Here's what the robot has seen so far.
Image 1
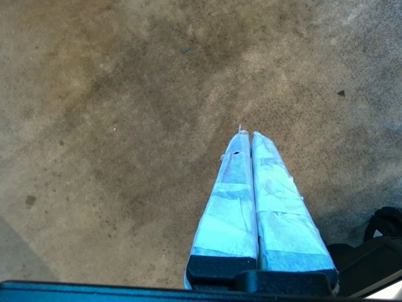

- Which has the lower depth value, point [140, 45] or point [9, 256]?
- point [140, 45]
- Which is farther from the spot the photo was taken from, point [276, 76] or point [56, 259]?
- point [56, 259]
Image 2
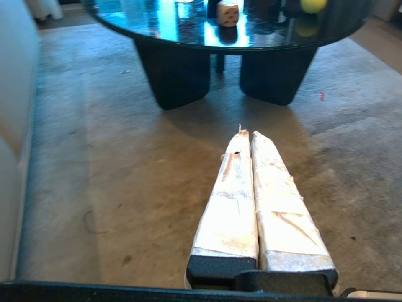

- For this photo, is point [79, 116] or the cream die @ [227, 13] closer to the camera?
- the cream die @ [227, 13]
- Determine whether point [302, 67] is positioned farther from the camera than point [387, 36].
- no
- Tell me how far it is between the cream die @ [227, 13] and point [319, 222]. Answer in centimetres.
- 64.0 cm
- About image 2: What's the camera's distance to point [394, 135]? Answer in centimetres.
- 102.3 cm
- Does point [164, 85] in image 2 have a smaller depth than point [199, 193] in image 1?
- no
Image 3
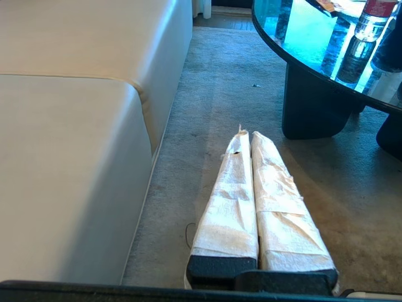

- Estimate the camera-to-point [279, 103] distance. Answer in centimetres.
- 117.9 cm
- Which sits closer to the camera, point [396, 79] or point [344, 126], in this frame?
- point [396, 79]
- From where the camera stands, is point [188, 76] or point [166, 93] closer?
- point [166, 93]
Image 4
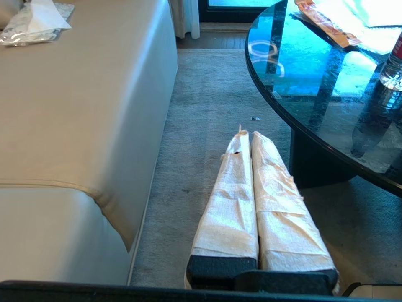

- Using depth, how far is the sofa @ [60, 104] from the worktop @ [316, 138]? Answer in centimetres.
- 45.7 cm
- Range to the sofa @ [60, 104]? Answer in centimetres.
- 51.9 cm
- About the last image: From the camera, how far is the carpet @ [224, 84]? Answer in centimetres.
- 128.2 cm
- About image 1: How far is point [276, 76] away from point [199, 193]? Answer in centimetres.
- 26.7 cm
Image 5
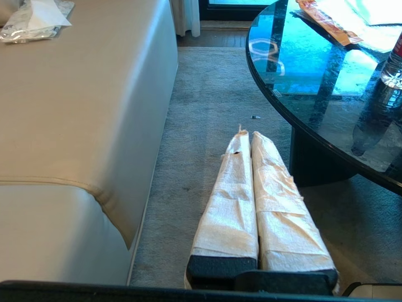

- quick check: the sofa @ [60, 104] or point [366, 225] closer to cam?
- the sofa @ [60, 104]
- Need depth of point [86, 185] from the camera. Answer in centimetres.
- 41.6 cm
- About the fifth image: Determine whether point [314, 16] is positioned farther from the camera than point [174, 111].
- no
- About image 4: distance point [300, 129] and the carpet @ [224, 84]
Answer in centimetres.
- 88.6 cm
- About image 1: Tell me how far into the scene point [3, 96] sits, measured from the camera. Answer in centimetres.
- 54.0 cm
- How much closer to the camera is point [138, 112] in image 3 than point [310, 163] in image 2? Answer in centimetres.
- 36.5 cm
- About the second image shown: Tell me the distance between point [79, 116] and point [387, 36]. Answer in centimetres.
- 184.3 cm
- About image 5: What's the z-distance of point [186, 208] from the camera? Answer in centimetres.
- 85.1 cm
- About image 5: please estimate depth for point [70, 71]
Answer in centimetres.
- 57.6 cm
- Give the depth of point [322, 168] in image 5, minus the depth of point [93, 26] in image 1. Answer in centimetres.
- 28.2 cm
